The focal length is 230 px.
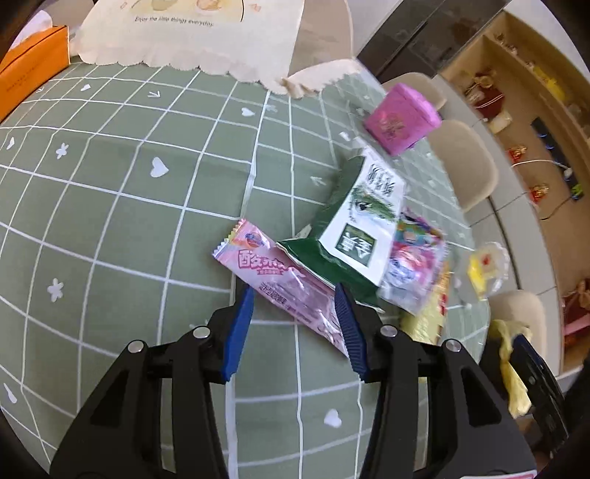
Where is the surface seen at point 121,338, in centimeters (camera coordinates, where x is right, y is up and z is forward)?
(-9.2, -5.6, 8.6)

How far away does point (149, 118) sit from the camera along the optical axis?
147mm

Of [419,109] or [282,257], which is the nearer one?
[282,257]

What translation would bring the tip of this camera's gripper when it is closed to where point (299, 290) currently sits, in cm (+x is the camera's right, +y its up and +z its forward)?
(0.4, 0.2, 0.1)

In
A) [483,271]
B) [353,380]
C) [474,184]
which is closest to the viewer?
[353,380]

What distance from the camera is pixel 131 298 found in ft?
0.323

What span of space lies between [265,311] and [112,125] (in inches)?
7.64

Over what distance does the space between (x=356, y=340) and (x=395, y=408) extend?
0.036 m

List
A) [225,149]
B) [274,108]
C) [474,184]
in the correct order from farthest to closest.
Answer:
[474,184]
[274,108]
[225,149]

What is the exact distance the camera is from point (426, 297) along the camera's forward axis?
0.165 metres

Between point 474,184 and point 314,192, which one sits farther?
point 474,184

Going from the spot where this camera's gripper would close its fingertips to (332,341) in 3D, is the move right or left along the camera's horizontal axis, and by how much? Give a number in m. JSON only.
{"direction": "right", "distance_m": 0.026}

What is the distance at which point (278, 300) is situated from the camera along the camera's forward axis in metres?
0.124

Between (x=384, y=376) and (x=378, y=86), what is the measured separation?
0.664 meters

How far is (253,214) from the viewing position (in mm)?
156

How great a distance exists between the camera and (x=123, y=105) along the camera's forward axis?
14.0cm

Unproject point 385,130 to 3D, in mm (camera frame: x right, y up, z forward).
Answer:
(131, 148, 277)

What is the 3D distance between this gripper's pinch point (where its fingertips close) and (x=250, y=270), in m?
0.029

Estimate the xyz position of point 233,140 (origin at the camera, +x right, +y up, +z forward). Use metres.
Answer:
(-0.050, 0.079, 0.174)

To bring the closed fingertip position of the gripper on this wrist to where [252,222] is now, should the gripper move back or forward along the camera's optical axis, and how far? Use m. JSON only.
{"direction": "forward", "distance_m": 0.022}

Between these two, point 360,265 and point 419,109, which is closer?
point 360,265

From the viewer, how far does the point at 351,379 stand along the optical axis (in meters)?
0.134

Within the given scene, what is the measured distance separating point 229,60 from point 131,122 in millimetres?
156

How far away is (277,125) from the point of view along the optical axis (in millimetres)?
209

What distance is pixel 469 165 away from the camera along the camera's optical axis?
0.662 m

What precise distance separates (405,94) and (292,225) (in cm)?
23.6

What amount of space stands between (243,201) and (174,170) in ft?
0.186
